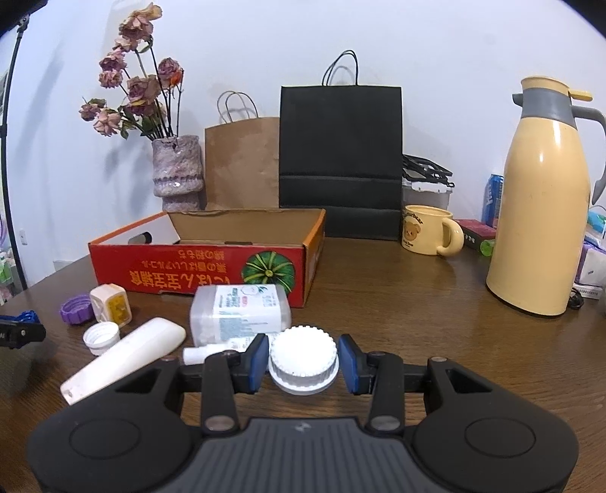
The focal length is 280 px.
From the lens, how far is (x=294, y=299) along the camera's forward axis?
30.5cm

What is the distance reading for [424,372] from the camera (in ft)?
0.288

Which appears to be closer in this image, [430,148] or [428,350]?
[428,350]

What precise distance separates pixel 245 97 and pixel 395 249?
525mm

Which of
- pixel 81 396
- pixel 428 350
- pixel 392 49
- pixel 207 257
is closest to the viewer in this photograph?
pixel 81 396

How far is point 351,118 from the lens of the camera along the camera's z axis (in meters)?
0.497

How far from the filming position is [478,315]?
283 millimetres

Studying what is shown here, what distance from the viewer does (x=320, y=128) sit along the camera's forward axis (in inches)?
20.34

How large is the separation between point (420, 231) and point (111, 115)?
73.4 cm

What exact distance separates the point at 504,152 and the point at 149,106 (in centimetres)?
86.6

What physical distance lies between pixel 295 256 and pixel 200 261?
0.109 meters

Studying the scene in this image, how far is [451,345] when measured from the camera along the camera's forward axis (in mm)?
238

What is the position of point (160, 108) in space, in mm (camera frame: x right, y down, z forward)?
(-350, -403, 535)

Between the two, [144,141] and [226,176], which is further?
[144,141]

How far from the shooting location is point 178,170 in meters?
0.592

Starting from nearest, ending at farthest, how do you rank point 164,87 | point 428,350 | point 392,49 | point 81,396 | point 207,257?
point 81,396, point 428,350, point 207,257, point 164,87, point 392,49

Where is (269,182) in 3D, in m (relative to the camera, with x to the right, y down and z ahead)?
(-0.079, -0.204, 0.611)

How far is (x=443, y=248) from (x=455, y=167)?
11.04 inches

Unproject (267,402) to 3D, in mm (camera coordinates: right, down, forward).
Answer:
(-26, 92, 185)

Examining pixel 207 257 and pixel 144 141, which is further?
pixel 144 141

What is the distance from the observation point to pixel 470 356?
8.64 inches

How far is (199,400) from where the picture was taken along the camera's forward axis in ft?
0.561

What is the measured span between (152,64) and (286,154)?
574 mm
